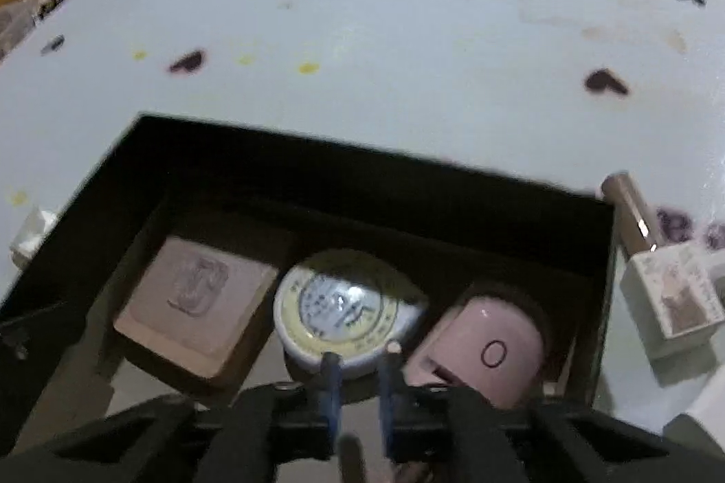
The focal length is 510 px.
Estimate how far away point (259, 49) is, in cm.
34.5
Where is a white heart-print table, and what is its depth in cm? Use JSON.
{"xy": [457, 36], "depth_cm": 32.0}
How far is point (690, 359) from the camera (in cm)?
17.4
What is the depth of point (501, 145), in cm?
25.6
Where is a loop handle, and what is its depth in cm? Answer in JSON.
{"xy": [484, 345], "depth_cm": 17.3}
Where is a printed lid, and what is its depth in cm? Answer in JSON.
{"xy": [343, 310], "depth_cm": 19.2}
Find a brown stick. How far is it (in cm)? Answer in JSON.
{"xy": [631, 210], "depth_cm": 20.4}
